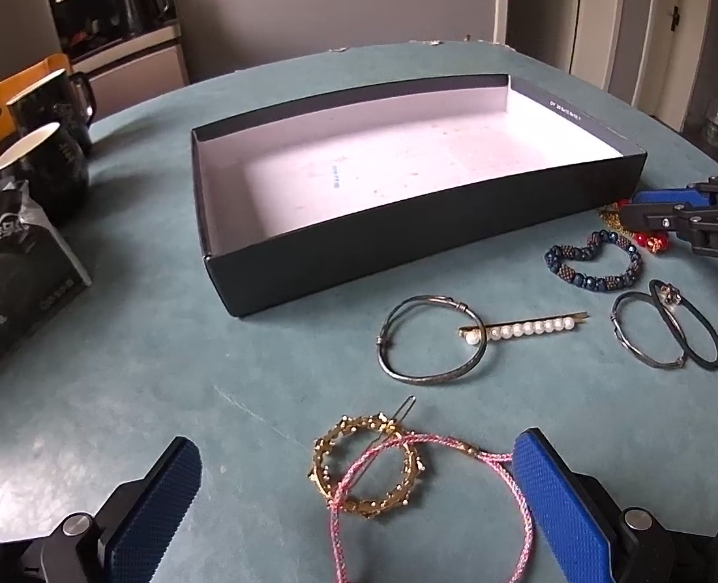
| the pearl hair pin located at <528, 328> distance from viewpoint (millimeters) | 173 |
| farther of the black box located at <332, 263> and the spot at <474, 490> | black box located at <332, 263> |
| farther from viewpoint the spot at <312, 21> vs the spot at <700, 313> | spot at <312, 21> |
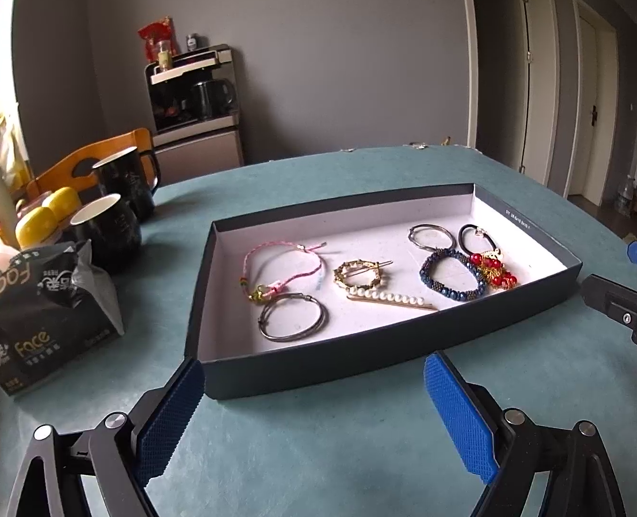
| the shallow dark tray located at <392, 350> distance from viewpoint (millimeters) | 159 |
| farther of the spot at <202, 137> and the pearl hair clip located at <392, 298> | spot at <202, 137> |
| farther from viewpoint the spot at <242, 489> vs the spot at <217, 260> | spot at <217, 260> |
